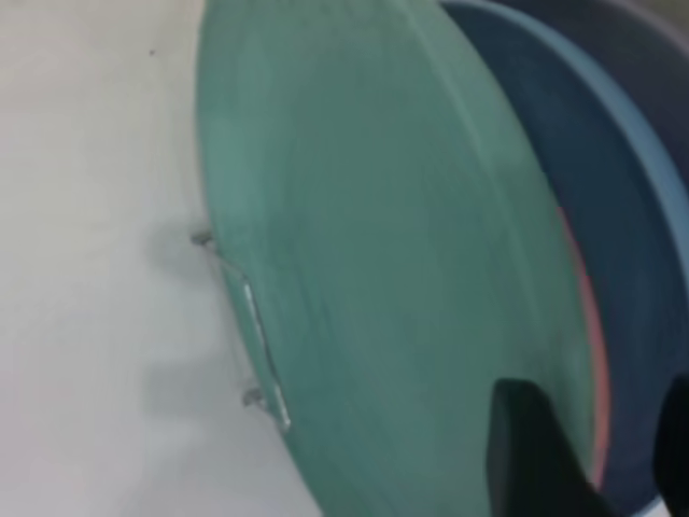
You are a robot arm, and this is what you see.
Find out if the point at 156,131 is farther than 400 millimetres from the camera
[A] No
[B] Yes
A
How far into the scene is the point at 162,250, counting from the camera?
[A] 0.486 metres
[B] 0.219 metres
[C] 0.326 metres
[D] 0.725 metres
C
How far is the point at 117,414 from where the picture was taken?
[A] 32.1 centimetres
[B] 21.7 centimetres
A
